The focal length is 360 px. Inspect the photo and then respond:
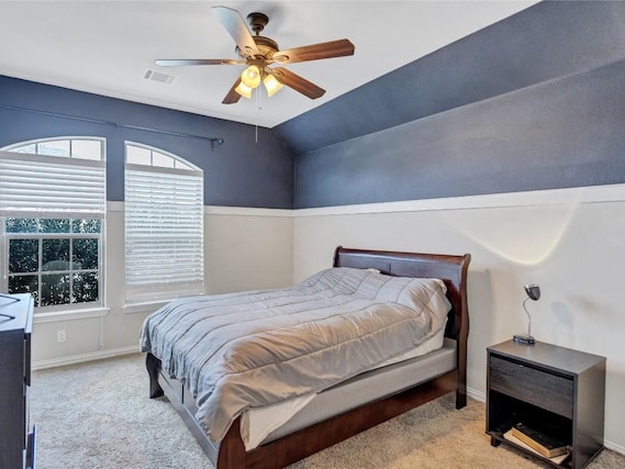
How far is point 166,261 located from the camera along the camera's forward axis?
4.18 m

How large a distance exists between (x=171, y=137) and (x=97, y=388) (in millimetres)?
2771

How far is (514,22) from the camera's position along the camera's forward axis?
97.0 inches

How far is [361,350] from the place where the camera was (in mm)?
2341

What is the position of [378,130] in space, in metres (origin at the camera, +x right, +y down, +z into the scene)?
(0.74, -1.19, 4.09)

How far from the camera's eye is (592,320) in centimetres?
248

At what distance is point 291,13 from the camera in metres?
2.33

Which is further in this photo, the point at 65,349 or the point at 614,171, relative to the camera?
the point at 65,349

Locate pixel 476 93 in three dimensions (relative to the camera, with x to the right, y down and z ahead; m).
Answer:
(1.39, -1.20, 3.09)

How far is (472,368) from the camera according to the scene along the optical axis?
3.15 m

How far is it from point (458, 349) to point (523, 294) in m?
0.66

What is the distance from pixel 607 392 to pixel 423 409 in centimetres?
120

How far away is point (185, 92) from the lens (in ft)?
12.2

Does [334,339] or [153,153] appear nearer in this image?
[334,339]

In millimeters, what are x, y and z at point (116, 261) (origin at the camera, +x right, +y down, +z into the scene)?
(-2157, 303, 3833)

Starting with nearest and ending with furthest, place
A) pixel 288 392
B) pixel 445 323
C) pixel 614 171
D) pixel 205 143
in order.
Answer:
pixel 288 392
pixel 614 171
pixel 445 323
pixel 205 143

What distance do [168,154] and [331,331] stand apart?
122 inches

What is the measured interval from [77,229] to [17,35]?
184 centimetres

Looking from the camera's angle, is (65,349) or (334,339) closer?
(334,339)

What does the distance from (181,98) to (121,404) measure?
3071mm

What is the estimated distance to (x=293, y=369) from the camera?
6.60ft

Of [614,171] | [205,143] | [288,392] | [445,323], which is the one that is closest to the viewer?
[288,392]

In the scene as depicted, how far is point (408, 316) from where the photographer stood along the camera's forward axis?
2689 millimetres
